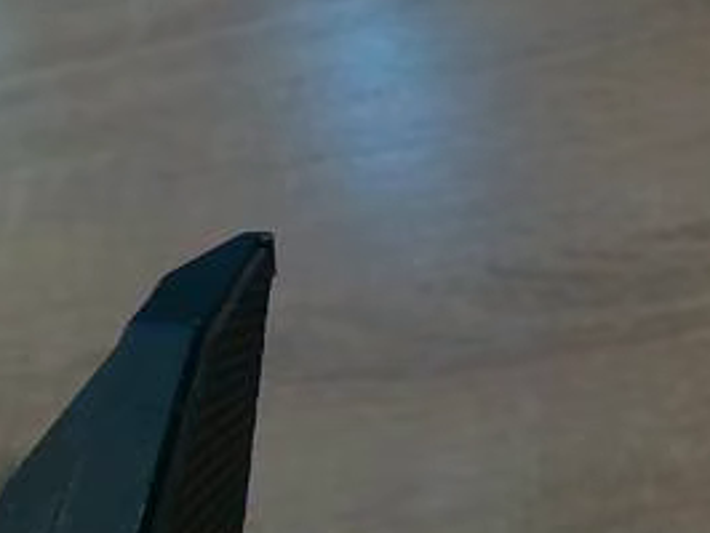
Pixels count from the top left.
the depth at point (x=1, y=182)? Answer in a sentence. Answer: The distance from the camera to point (x=1, y=182) is 0.332 metres.
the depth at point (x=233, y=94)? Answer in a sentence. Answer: The distance from the camera to point (x=233, y=94) is 0.337 metres.
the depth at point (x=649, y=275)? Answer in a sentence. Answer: The distance from the camera to point (x=649, y=275) is 0.233 metres.
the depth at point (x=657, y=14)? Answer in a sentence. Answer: The distance from the camera to point (x=657, y=14) is 0.313 metres.
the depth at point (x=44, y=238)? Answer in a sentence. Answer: The distance from the camera to point (x=44, y=238) is 0.307 metres.
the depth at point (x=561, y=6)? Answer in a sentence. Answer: The distance from the camera to point (x=561, y=6) is 0.330 metres.
